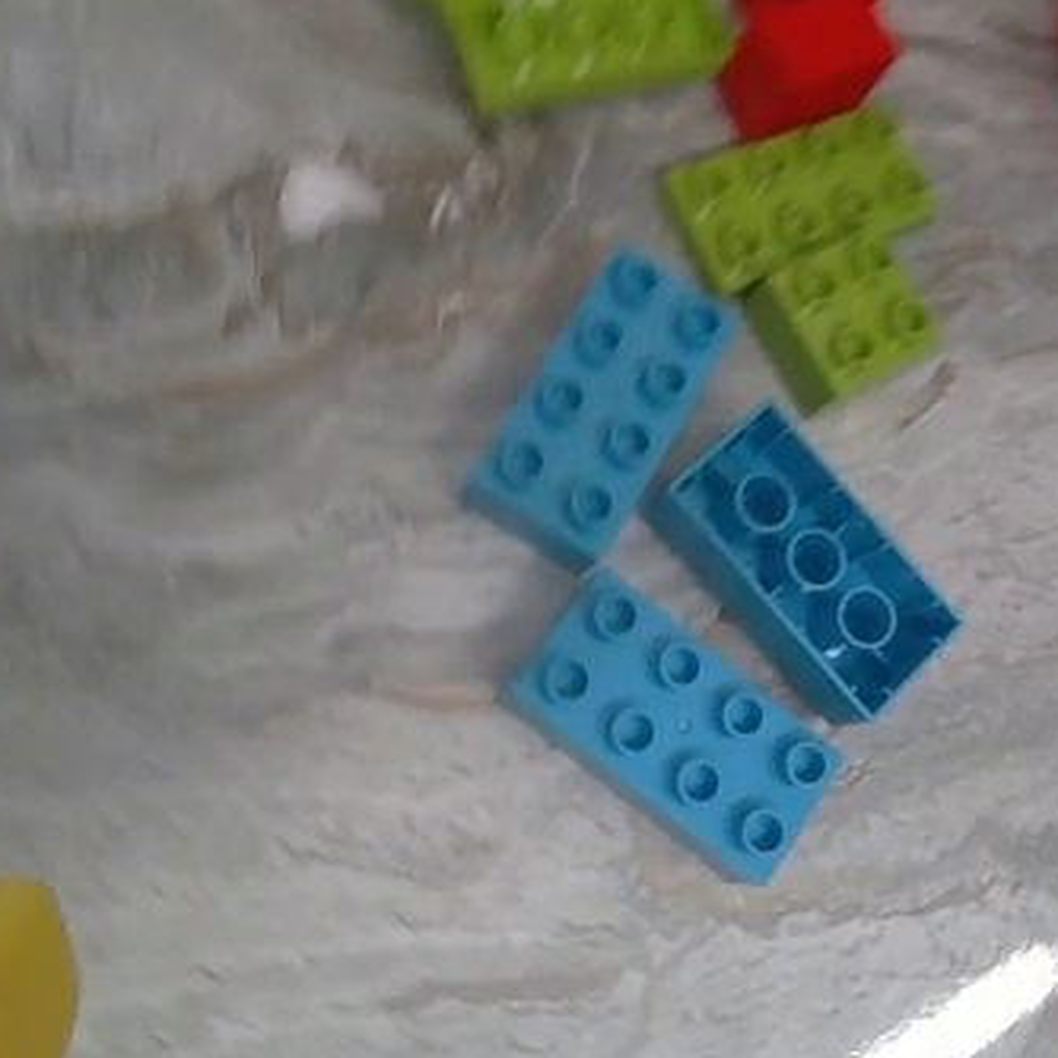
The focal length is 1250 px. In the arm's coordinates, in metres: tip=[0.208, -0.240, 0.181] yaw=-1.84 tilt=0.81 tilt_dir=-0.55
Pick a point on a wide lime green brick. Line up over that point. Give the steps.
Wide lime green brick: pixel (757, 208)
Going straight down, the gripper lands at: (426, 917)
Offset right in the picture ~ 0.067 m
Offset up in the picture ~ 0.156 m
Picture right, in the arm's axes = (cos(yaw), sin(yaw)) = (cos(-1.84), sin(-1.84)) = (-0.266, -0.964)
Picture up, in the arm's axes = (-sin(yaw), cos(yaw)) = (0.964, -0.266)
Move = offset right * picture right + offset up * picture up = 0.067 * (-0.266, -0.964) + 0.156 * (0.964, -0.266) = (0.133, -0.106) m
Target = tip + move = (0.208, -0.240) + (0.133, -0.106) = (0.341, -0.346) m
Distance to move = sqrt(0.133**2 + (-0.106)**2) = 0.170 m
Lined up to begin with (within 0.02 m)? 0.170 >= 0.02, so no
